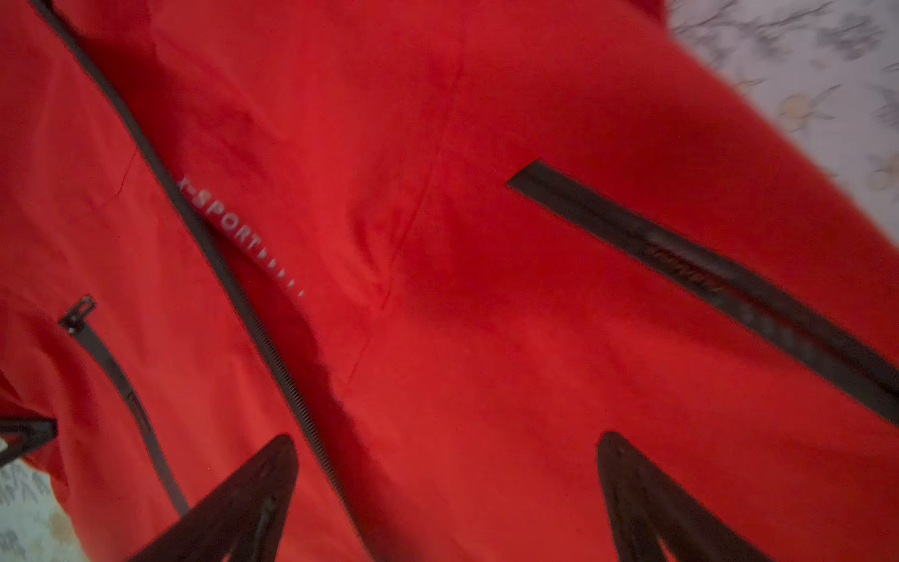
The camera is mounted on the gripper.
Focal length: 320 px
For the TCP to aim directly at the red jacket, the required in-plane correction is 2.0 cm right and 1.2 cm up.
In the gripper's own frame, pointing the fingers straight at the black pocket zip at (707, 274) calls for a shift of 10.4 cm right and 3.3 cm up.
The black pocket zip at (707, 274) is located 12.1 cm from the end effector's fingertips.
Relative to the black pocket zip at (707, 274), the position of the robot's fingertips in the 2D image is lower.
